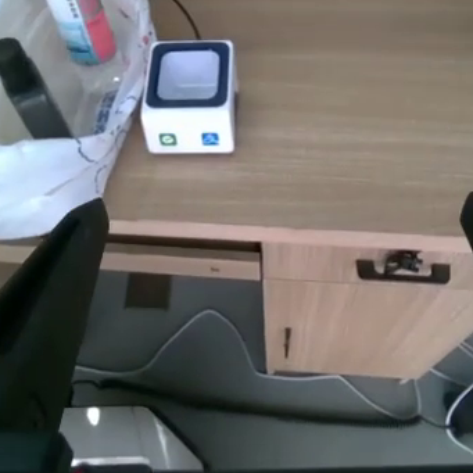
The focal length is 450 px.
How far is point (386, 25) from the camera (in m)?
0.631
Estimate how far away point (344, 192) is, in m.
0.480
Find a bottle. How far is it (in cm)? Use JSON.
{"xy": [28, 92], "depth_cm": 42.7}
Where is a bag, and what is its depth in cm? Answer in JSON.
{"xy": [15, 179], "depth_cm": 40.4}
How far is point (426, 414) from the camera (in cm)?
102.4
